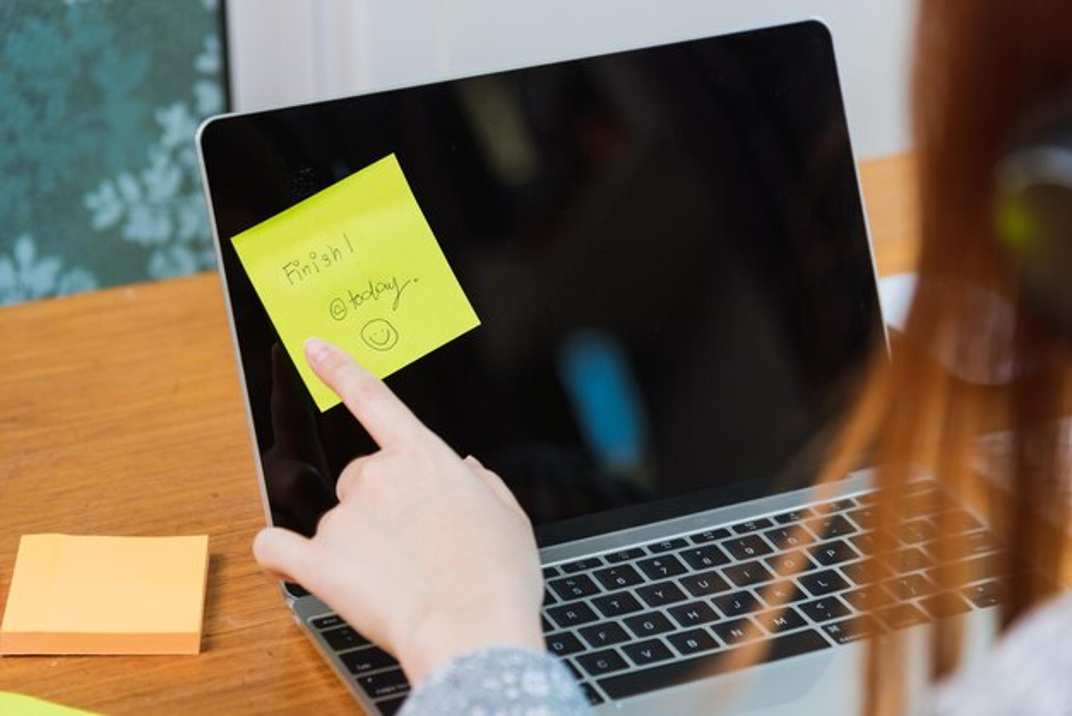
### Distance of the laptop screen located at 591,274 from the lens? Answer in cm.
101.9 cm

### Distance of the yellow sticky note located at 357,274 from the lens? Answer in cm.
96.3 cm

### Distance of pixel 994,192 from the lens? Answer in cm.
72.1 cm

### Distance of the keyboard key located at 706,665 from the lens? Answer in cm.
91.2 cm

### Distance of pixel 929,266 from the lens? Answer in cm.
73.6 cm

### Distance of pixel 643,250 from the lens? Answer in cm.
102.8 cm

